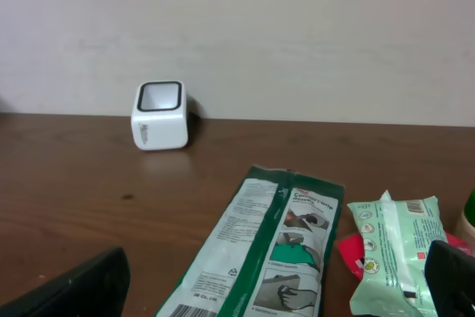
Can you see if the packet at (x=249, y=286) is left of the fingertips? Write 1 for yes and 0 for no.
1
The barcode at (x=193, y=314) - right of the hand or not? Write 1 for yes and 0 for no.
0
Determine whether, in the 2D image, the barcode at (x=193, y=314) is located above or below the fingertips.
In the 2D image, the barcode at (x=193, y=314) is below the fingertips.
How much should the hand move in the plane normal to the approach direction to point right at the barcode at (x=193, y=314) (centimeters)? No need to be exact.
Move the gripper 6 cm left and 14 cm down.
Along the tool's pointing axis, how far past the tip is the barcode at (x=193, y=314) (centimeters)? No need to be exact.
About 9 cm.
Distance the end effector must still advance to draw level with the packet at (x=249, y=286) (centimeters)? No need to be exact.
12 cm or so.
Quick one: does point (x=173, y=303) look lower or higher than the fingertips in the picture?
In the picture, point (x=173, y=303) appears lower than the fingertips.
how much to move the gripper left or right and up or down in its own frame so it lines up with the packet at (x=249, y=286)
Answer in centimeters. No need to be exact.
To center the packet at (x=249, y=286) on the tool axis, the gripper moves 2 cm left and 14 cm down.
